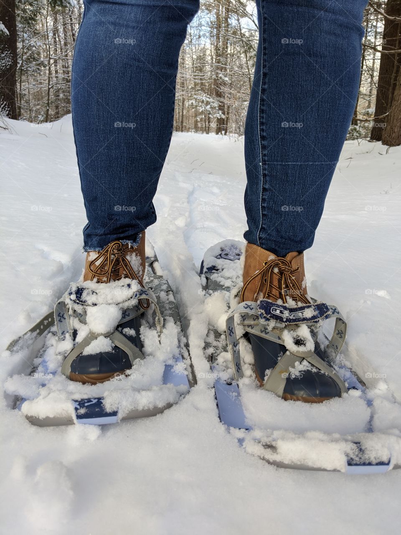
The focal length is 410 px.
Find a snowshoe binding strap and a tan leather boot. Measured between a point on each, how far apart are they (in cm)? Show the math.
Snowshoe binding strap: at (278, 332), depth ≈ 51.6 cm
Tan leather boot: at (282, 288), depth ≈ 54.5 cm
Gap across the image ≈ 5.4 cm
Depth gap = 54.5 − 51.6 = 2.9 cm
Total distance = √(gap across the image² + depth gap²) = √(5.4² + 2.9²) = 6.1 cm
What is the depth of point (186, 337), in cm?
60.8
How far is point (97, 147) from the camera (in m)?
0.52
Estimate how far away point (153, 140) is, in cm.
53.2
